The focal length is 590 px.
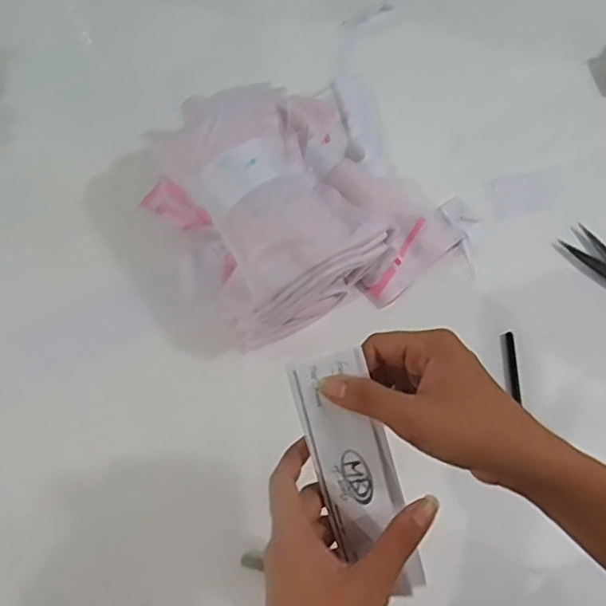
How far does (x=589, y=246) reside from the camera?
2.234 feet

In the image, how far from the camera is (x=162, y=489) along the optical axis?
58.9cm

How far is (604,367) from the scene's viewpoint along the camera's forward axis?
62.2 cm

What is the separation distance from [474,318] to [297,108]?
0.320 meters

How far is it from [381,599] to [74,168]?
0.675 metres

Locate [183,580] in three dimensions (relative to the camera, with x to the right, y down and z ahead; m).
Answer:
(-0.112, 0.260, 0.555)

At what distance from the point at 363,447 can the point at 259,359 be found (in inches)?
10.50

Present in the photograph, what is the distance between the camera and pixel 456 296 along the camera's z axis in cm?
65.2

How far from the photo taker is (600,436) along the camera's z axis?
23.32 inches

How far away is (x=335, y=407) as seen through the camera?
0.386m

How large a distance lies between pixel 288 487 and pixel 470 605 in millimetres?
277

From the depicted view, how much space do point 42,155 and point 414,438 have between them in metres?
0.675

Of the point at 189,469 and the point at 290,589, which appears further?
the point at 189,469

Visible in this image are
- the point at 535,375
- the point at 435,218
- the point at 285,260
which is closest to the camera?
the point at 285,260

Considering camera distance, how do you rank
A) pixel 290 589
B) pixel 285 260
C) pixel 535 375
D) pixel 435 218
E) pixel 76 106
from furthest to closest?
pixel 76 106, pixel 435 218, pixel 535 375, pixel 285 260, pixel 290 589

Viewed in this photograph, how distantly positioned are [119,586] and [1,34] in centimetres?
77.7

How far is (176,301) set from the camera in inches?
26.45

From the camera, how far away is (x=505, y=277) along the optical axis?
66.5 centimetres

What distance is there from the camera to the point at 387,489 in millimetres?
384

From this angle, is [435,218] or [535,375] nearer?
[535,375]

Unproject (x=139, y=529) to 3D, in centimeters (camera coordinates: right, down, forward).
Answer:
(-15.9, 22.0, 57.5)

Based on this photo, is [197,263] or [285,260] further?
[197,263]

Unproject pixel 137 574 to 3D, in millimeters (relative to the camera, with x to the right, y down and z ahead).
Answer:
(-156, 256, 559)
